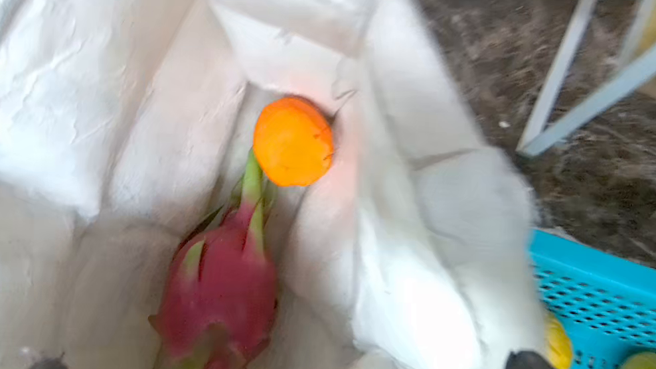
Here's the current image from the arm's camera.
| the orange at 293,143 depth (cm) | 35.4 |
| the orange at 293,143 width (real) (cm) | 6.6 |
